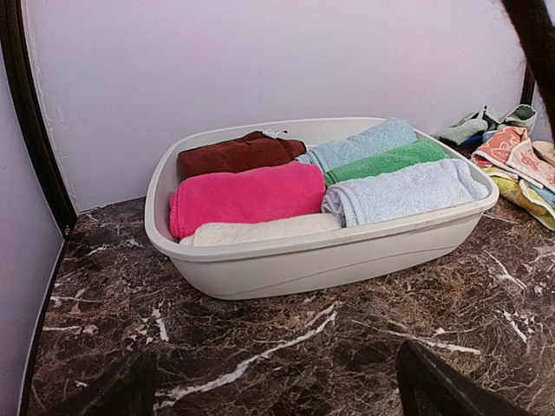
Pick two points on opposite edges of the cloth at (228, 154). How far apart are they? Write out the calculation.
Physical size ~ 16.7 cm
Endpoints: (179, 163), (302, 142)
Size in pixels = sqrt((302 - 179)**2 + (163 - 142)**2) = 125 px
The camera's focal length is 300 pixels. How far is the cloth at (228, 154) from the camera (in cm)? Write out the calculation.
Depth = focal length * physical size / size in pixels = 300 * 16.7 / 125 = 40.1 cm
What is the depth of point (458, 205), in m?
0.225
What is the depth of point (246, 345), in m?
0.216
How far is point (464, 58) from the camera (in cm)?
51.7
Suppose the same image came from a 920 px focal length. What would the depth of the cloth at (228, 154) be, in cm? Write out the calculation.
Depth = focal length * physical size / size in pixels = 920 * 16.7 / 125 = 122.9 cm
